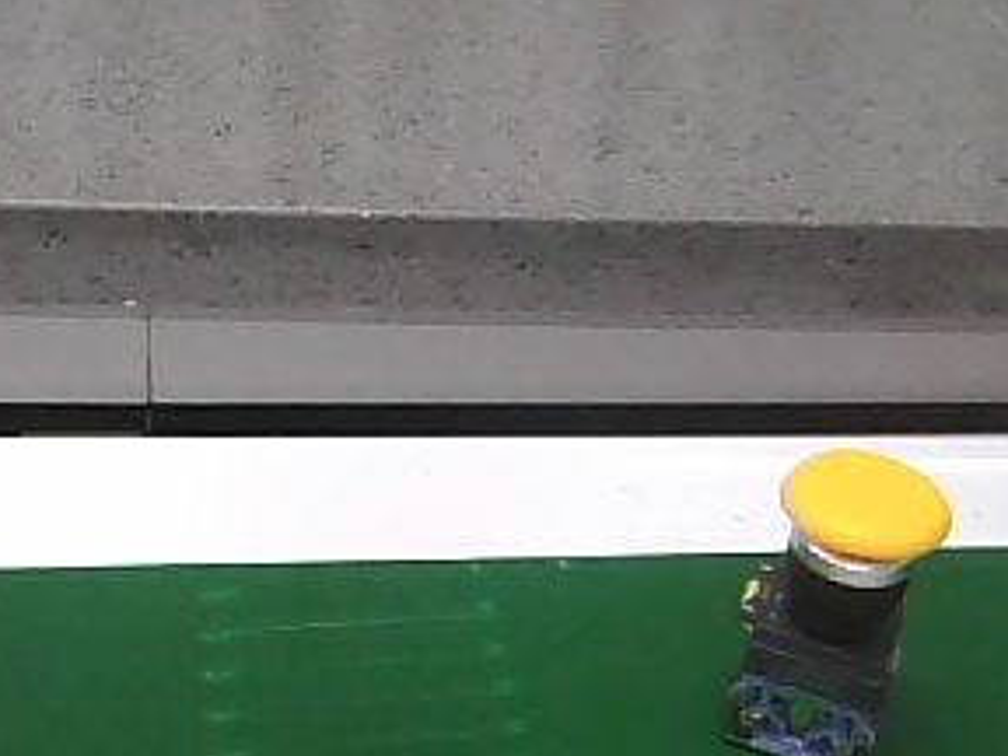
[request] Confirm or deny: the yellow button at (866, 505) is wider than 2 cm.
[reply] Yep
